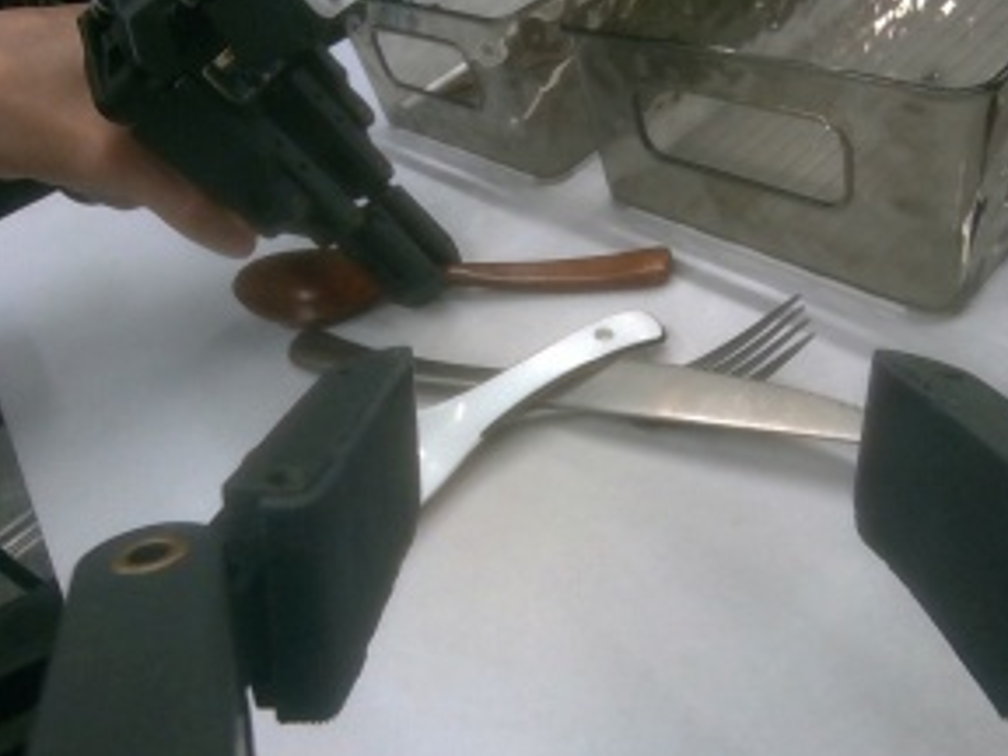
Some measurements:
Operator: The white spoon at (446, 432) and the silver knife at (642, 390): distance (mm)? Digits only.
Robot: 61
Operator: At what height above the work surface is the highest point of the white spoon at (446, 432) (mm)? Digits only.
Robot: 16
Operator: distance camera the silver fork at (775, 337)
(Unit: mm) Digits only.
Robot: 243
